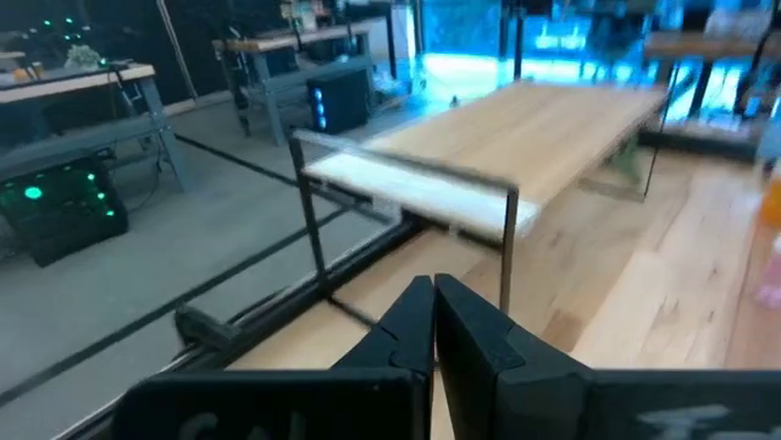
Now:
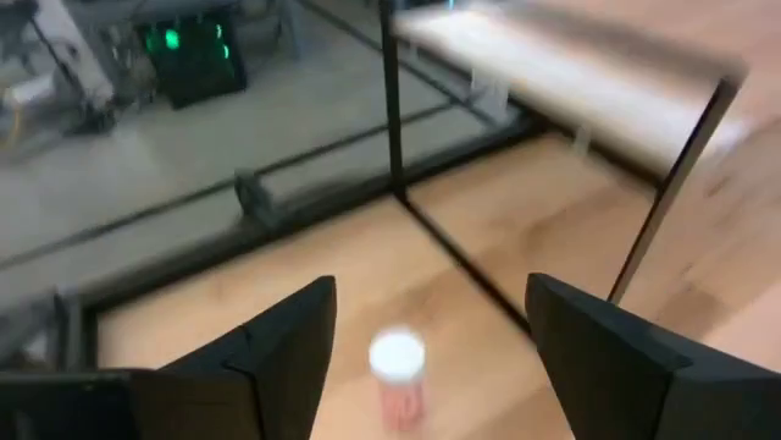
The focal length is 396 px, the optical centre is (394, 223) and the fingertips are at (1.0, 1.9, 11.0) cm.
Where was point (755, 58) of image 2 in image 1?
[532, 168]
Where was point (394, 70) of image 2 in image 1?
[311, 201]
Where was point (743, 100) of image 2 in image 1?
[532, 191]
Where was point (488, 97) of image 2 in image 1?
[386, 210]
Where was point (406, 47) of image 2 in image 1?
[318, 183]
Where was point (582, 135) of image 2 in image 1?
[452, 227]
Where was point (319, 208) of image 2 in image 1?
[262, 320]
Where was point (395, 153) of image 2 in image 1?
[320, 262]
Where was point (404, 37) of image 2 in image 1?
[316, 178]
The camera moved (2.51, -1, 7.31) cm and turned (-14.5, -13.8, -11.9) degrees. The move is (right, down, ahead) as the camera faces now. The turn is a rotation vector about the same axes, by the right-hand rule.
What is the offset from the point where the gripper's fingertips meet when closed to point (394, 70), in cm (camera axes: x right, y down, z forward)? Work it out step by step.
Same point in image 1: (311, 201)
Lens distortion: small
Without the rotation = (311, 201) rotated by (14.5, 13.8, 11.9) degrees = (423, 91)
Shift in x = 423 - 394 = 29 px
Pixels from centre = 423 - 394 = 29 px
Depth = (focal length · move right - pixels from centre · move ahead) / shift = (396 · 2.51 - 29 · 7.31) / 29 = (993.96 - 211.99) / 29 = 781.97 / 29 = 27.0 cm
Right of the camera = (x - centre x) · depth / focal length = (394 - 394) · 27.0 / 396 = 0.0 cm
Down from the camera = (y - centre y) · depth / focal length = (70 - 223) · 27.0 / 396 = -10.4 cm
From the fingertips = (right, down, depth) - fingertips = (0.0, -10.4, 27.0) - (1.0, 1.9, 11.0) = (-1.0, -12.3, 16.0) cm
Between the fingers? no
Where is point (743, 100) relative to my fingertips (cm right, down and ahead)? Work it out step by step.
Same point in image 1: (532, 191)
Lens distortion: small
Without the rotation = (532, 191) rotated by (14.5, 13.8, 11.9) degrees = (678, 121)
Shift in x = 678 - 743 = -65 px
Pixels from centre = 678 - 394 = 284 px
Depth = (focal length · move right - pixels from centre · move ahead) / shift = (396 · 2.51 - 284 · 7.31) / (-65) = (993.96 - 2076.04) / (-65) = -1082.08 / (-65) = 16.6 cm
Right of the camera ≈ 14.8 cm
Down from the camera ≈ -5.2 cm
From the fingertips = (right, down, depth) - fingertips = (14.8, -5.2, 16.6) - (1.0, 1.9, 11.0) = (13.8, -7.1, 5.6) cm
Between the fingers? no
